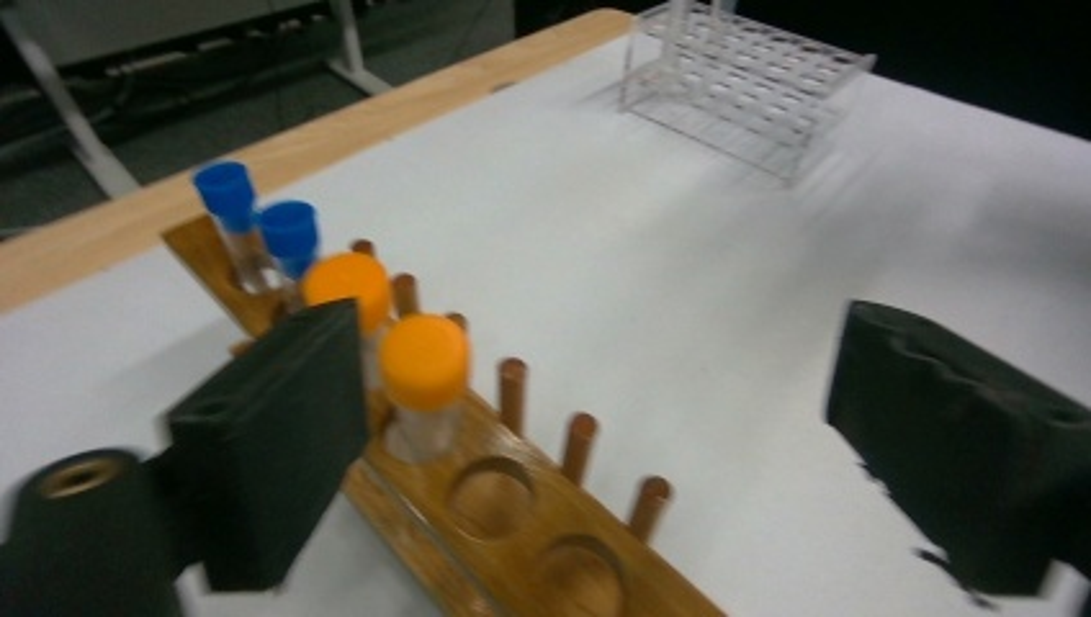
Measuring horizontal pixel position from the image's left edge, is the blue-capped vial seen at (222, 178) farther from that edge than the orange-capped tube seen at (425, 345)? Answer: No.
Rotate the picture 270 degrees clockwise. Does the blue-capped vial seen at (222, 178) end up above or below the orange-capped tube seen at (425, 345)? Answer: Below.
